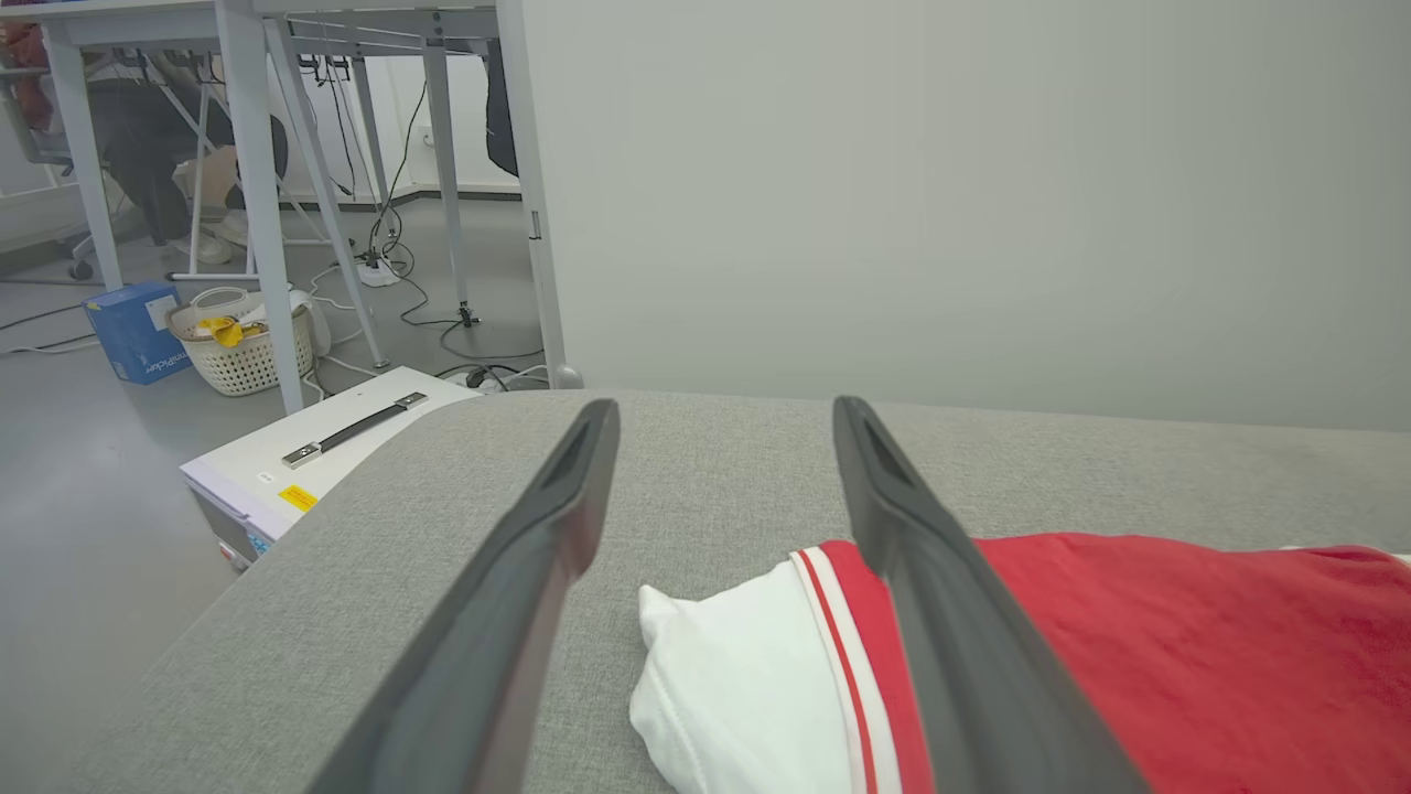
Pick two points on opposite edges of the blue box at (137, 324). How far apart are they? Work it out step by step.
Actual span: about 19.8 cm
Edges: (126, 286), (154, 380)
Span in pixels = sqrt((154 - 126)^2 + (380 - 286)^2) = 98 px
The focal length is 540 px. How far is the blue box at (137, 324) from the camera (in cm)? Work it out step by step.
Depth = focal length * actual span / span in pixels = 540 * 19.8 / 98 = 109.1 cm
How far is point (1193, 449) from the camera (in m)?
0.368
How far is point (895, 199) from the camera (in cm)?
53.3
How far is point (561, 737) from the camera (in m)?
0.202
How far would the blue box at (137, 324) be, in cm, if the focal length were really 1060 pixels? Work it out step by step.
Depth = focal length * actual span / span in pixels = 1060 * 19.8 / 98 = 214.2 cm
